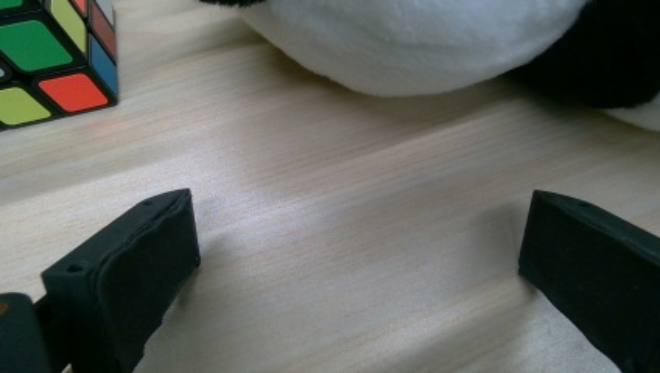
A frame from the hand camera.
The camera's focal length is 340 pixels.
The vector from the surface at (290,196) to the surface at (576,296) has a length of 7.7 centimetres.
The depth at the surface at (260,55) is 13.3 centimetres.
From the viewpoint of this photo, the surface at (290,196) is 10.7 centimetres away.
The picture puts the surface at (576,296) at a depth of 7.1 centimetres.
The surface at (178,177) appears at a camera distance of 10.9 centimetres.
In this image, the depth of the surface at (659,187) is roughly 10.8 centimetres.
